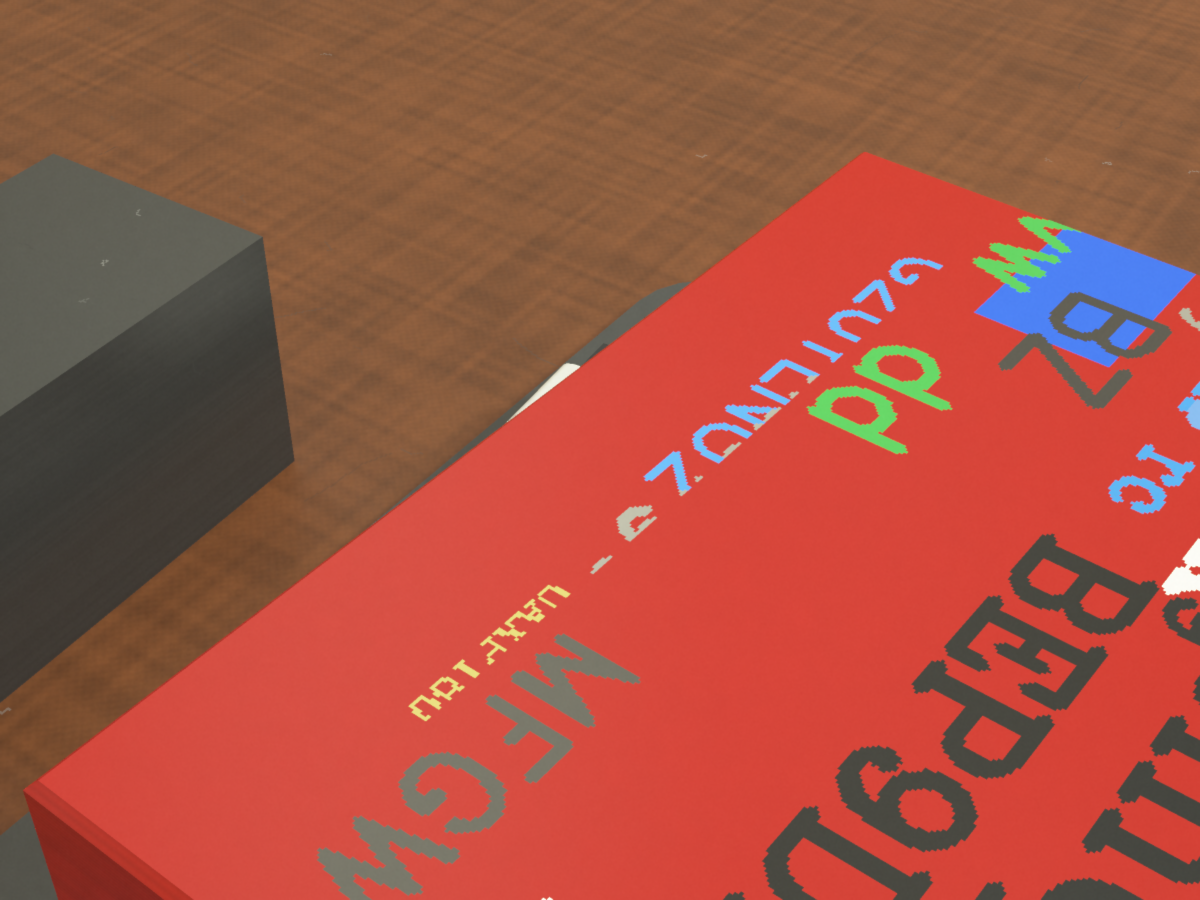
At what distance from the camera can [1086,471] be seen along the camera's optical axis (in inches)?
5.34

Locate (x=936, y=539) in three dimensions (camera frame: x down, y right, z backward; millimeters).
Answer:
(7, 25, -130)

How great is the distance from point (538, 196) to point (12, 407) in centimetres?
13.8

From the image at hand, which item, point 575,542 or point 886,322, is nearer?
point 575,542

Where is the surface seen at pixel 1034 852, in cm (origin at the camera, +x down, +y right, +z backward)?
(2.5, 2.7, -10.8)

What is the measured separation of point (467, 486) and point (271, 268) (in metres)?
0.191

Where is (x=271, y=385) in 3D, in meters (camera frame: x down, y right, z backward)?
(-0.010, -0.049, -0.262)

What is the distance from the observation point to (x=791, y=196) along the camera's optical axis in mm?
335

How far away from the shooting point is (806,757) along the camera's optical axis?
11.4 centimetres

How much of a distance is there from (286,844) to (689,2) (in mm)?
318

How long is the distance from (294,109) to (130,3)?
65mm

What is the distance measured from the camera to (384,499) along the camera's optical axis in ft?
0.877

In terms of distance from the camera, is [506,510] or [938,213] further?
[938,213]

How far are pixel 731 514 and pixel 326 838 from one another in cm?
4.0

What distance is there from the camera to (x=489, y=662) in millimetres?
120

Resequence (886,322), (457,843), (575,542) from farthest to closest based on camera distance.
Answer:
1. (886,322)
2. (575,542)
3. (457,843)

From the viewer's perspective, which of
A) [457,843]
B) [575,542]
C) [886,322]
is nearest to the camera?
[457,843]

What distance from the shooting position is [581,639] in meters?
0.122

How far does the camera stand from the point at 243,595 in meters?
0.251

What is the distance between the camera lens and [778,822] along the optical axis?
0.360 feet

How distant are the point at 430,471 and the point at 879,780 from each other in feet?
0.549

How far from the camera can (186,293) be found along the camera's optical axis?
23.8 centimetres
